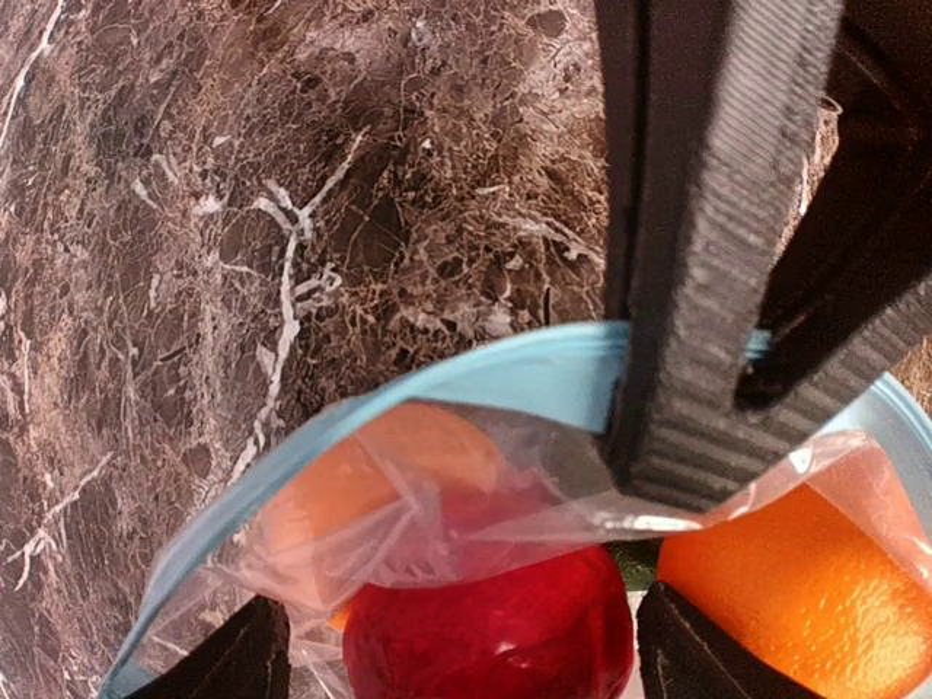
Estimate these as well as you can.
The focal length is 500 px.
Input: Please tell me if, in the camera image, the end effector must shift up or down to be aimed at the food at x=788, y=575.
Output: Camera frame says up.
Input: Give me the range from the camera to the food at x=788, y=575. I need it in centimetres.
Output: It's about 6.5 cm away.
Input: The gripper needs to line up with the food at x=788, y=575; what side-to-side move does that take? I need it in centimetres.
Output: My estimate is 5.4 cm to the right.
